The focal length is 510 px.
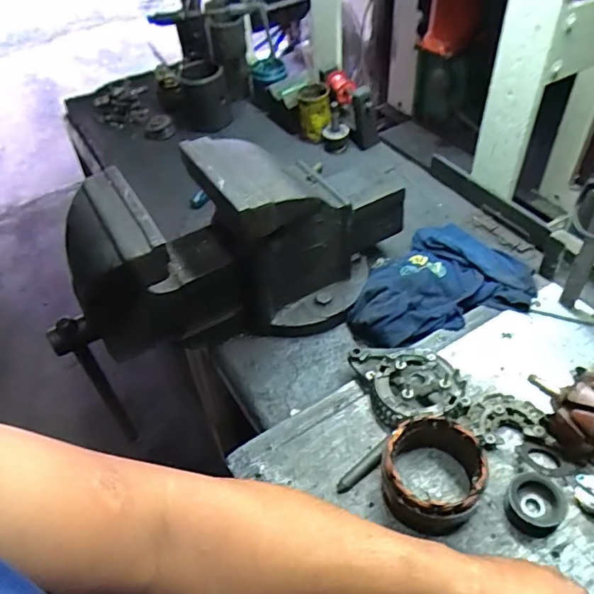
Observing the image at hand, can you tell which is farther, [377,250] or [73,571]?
[377,250]

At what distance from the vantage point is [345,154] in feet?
3.91

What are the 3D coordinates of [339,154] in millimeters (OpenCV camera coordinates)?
(98, -331, 1189)

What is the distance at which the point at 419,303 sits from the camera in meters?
0.81

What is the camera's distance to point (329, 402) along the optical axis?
717 mm

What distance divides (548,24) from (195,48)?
82.7 centimetres

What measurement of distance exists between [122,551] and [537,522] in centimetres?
45.7

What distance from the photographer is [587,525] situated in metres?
0.57

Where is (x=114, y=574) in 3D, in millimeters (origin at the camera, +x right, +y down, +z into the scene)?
(-114, 173, 319)

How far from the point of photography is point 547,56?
0.88 metres

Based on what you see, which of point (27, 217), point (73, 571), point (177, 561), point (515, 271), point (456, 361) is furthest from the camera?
point (27, 217)

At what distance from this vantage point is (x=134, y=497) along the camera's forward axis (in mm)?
332

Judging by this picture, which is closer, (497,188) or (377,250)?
(377,250)

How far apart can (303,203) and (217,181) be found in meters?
0.12

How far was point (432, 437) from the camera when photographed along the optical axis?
617mm

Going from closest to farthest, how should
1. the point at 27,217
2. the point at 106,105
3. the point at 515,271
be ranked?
the point at 515,271
the point at 106,105
the point at 27,217

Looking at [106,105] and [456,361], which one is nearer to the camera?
[456,361]

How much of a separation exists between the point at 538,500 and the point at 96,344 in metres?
0.61

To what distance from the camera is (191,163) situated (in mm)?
695

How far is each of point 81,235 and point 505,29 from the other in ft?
2.62

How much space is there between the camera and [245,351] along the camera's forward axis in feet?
2.63

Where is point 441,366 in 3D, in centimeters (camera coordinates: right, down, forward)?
(19.7, 9.4, 69.7)

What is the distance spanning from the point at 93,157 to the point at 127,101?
19.0 cm
